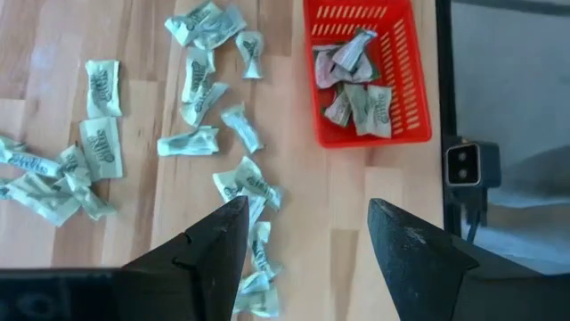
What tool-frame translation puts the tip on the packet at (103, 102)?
19.7 cm left, 1.5 cm up, 19.7 cm forward

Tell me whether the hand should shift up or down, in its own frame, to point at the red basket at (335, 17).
up

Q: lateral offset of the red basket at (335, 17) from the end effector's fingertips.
4.0 cm right

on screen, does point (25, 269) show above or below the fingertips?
below

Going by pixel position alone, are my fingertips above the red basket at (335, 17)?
no

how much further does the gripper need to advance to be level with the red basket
24.1 cm

